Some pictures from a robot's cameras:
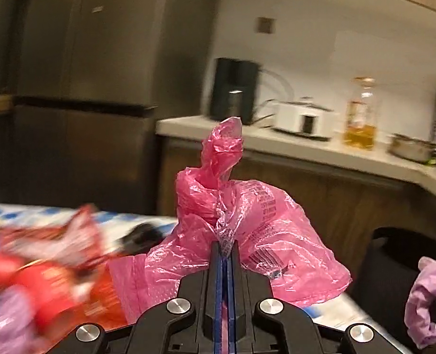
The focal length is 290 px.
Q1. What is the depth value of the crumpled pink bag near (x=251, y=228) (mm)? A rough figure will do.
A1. Somewhere near 131mm.

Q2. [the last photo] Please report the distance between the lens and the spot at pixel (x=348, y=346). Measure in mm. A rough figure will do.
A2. Roughly 62mm from the viewpoint.

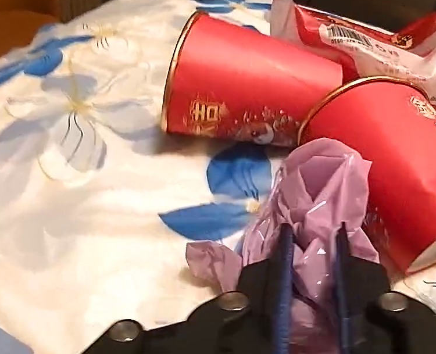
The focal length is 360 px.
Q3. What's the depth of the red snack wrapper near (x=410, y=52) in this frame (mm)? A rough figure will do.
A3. It's 186mm away.

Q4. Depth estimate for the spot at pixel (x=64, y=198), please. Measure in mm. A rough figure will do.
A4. Its depth is about 157mm.

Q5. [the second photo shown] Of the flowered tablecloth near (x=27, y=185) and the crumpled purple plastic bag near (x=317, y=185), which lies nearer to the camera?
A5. The crumpled purple plastic bag is closest.

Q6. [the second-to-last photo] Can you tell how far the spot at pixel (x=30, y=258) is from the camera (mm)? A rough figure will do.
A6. Approximately 282mm.

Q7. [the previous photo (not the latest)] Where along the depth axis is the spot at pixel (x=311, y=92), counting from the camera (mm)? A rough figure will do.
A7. 1405mm.

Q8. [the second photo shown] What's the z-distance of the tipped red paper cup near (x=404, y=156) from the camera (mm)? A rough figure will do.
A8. The depth is 129mm.

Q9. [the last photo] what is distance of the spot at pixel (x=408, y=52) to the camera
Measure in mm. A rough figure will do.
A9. The camera is 179mm from the spot at pixel (x=408, y=52).

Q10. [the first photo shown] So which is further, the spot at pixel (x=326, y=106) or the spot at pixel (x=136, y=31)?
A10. The spot at pixel (x=326, y=106) is further away.

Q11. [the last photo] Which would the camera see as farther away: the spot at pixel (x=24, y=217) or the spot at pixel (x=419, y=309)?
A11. It's the spot at pixel (x=24, y=217).

